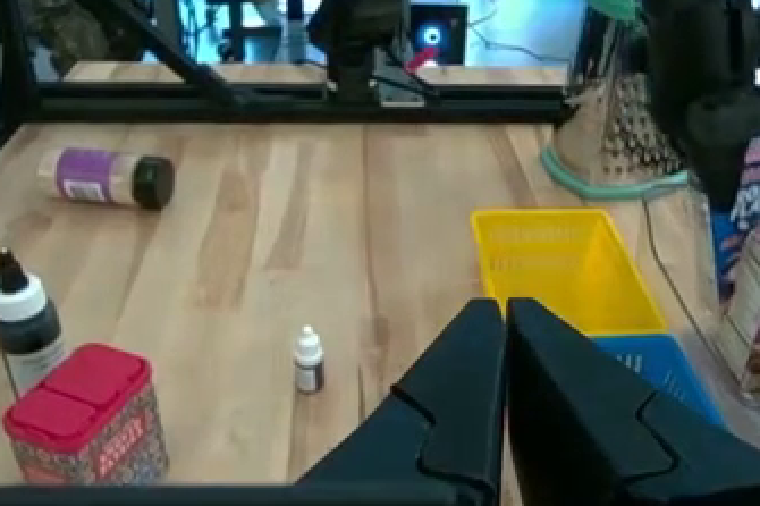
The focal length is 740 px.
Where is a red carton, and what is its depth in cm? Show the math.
Pixel: (85, 432)
Opposite edges: (3, 418), (157, 412)
Size in the image = √((157 − 3)² + (418 − 412)²) = 154 px
True size ≈ 7.4 cm
Depth = focal length × true size ÷ size in the image = 740 × 7.4 ÷ 154 = 35.6 cm
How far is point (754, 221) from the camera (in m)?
0.504
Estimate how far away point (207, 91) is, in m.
0.821
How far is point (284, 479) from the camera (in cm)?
43.0
